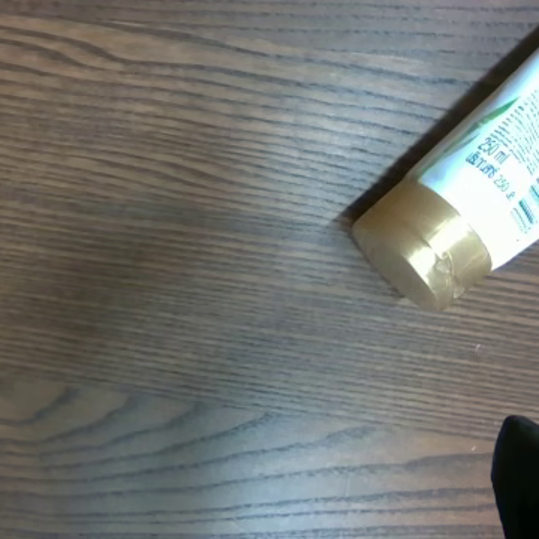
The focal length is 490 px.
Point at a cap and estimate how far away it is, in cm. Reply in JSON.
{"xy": [421, 246], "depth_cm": 17.1}
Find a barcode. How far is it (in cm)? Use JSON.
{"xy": [538, 201], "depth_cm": 17.1}
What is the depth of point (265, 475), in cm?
23.7
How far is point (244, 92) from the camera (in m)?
0.208
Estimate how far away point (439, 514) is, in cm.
23.9
